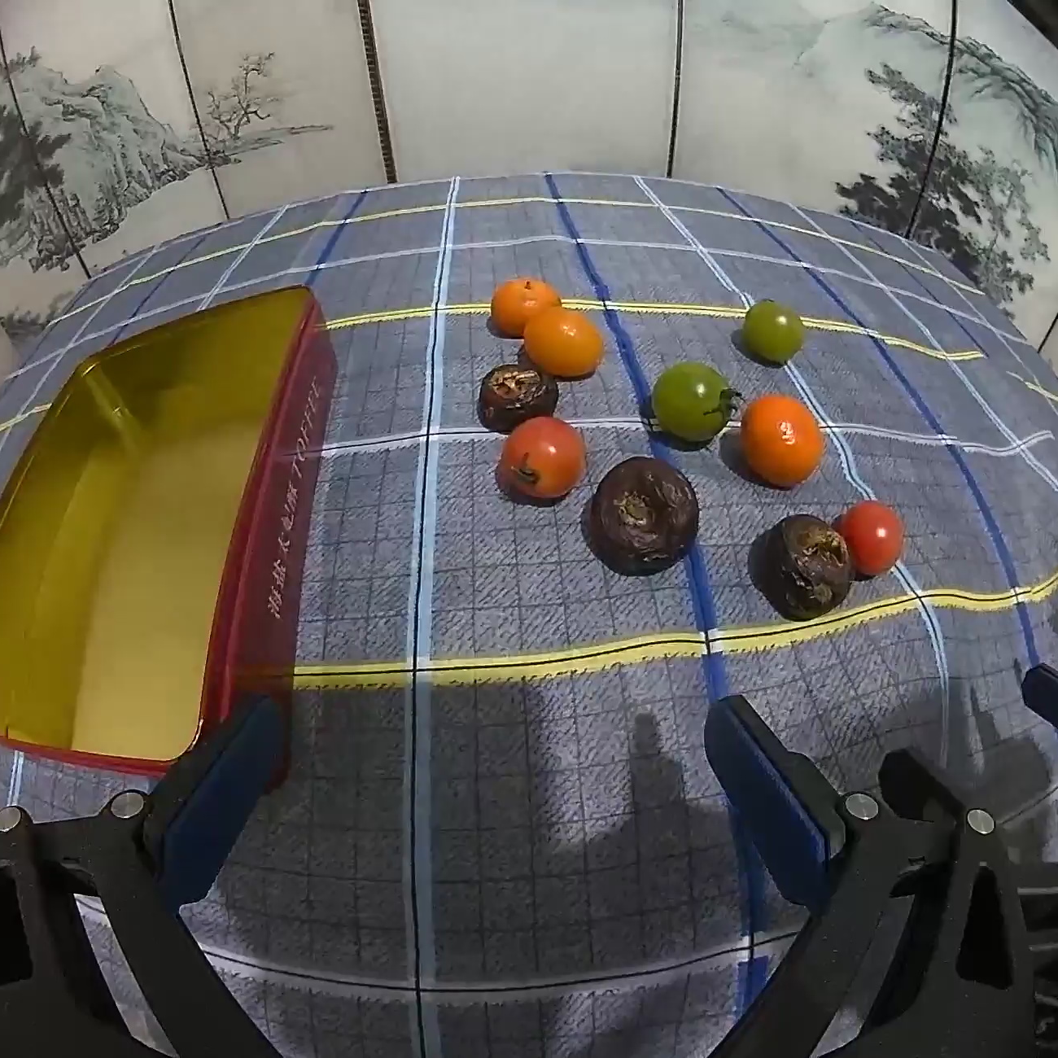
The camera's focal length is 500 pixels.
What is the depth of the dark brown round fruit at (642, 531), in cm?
17.8
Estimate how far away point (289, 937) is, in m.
0.117
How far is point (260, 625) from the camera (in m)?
0.147
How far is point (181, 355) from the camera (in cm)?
24.6
